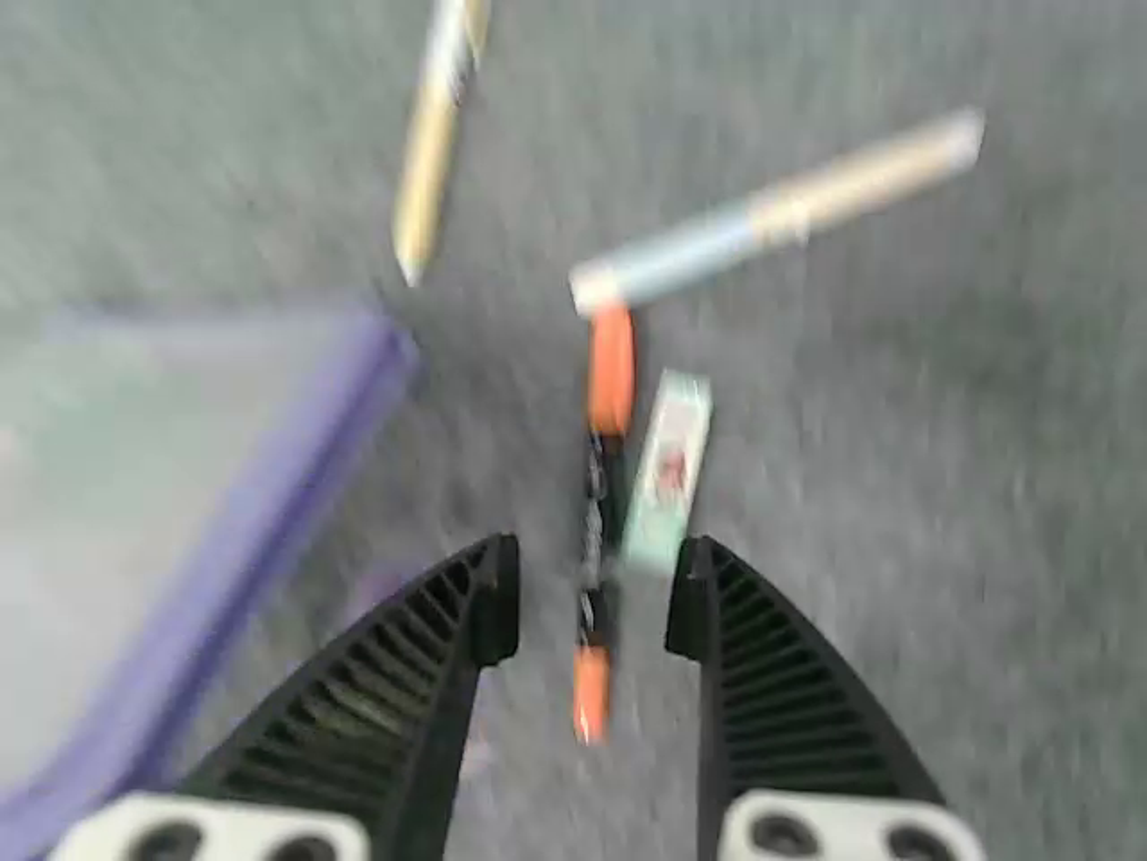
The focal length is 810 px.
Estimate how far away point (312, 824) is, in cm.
7.1
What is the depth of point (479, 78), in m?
0.289
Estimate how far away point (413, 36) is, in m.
0.294
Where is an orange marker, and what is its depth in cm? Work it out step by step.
Pixel: (612, 336)
Edges: (593, 743), (615, 308)
Size in pixels = √((615 - 593)² + (743 - 308)²) = 436 px
Real size ≈ 13.9 cm
Distance = focal length · real size / size in pixels = 810 · 13.9 / 436 = 25.8 cm
